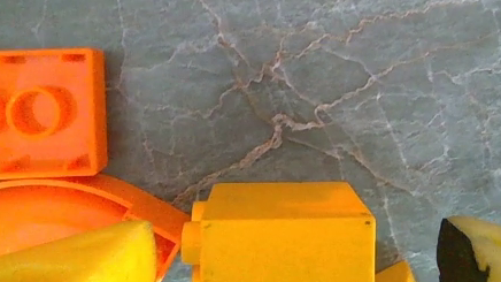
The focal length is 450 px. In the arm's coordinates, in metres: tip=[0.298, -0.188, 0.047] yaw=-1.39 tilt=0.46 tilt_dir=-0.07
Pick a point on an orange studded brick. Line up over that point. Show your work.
Orange studded brick: pixel (9, 112)
Spot straight below the gripper: (288, 235)
Offset right in the picture ≈ -0.066 m
Offset up in the picture ≈ 0.027 m
Picture right, in the arm's axes = (cos(yaw), sin(yaw)) = (cos(-1.39), sin(-1.39)) = (0.180, -0.984)
Picture up, in the arm's axes = (-sin(yaw), cos(yaw)) = (0.984, 0.180)
Move = offset right * picture right + offset up * picture up = -0.066 * (0.180, -0.984) + 0.027 * (0.984, 0.180) = (0.015, 0.070) m
New position = tip + move = (0.298, -0.188) + (0.015, 0.070) = (0.313, -0.118) m
Distance to move = sqrt(0.015^2 + 0.070^2) = 0.072 m
Lined up already (within 0.02 m)? 0.072 >= 0.02, so no
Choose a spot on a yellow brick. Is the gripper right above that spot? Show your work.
Yellow brick: pixel (284, 264)
Spot straight below the gripper: (288, 235)
Offset right in the picture ≈ 0.000 m
Offset up in the picture ≈ -0.006 m
Picture right, in the arm's axes = (cos(yaw), sin(yaw)) = (cos(-1.39), sin(-1.39)) = (0.180, -0.984)
Picture up, in the arm's axes = (-sin(yaw), cos(yaw)) = (0.984, 0.180)
Move = offset right * picture right + offset up * picture up = 0.000 * (0.180, -0.984) + (-0.006) * (0.984, 0.180) = (-0.006, -0.001) m
New position = tip + move = (0.298, -0.188) + (-0.006, -0.001) = (0.292, -0.189) m
Distance to move = sqrt((-0.006)^2 + (-0.001)^2) = 0.006 m
Lined up (within 0.02 m)? 0.006 < 0.02, so yes
